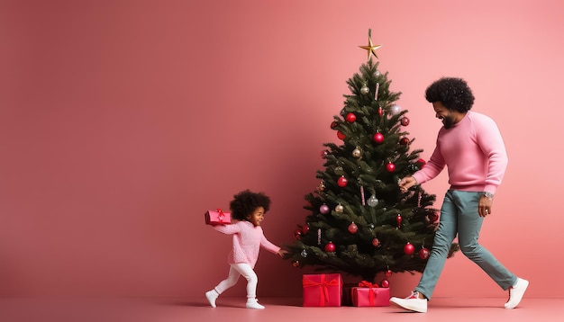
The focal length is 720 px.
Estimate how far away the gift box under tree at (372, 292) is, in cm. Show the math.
Endpoints: (351, 293), (389, 293)
Actual size ≈ 24.8 cm
Size in the image = 389 − 351 = 38 px
Depth = focal length × actual size / size in the image = 720 × 24.8 / 38 = 469.9 cm
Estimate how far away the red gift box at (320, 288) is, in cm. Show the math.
Endpoints: (302, 290), (342, 290)
Actual size ≈ 25.8 cm
Size in the image = 342 − 302 = 40 px
Depth = focal length × actual size / size in the image = 720 × 25.8 / 40 = 464.4 cm
